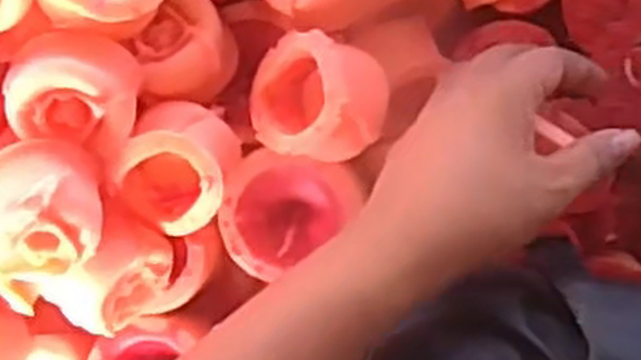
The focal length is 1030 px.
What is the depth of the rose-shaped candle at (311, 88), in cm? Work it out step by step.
Edge pixels: (249, 97), (390, 96)
Real span ≈ 6.3 cm
Span in the image = √((390 - 249)² + (97 - 96)²) = 141 px
Distance = focal length × real span / span in the image = 1030 × 6.3 / 141 = 46.0 cm
